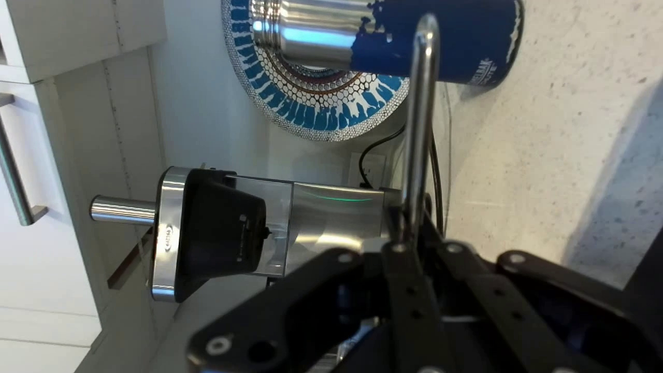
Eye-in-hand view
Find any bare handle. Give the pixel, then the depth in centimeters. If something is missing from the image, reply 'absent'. (422, 103), 13.0 cm
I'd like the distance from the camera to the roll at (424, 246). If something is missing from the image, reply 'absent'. absent
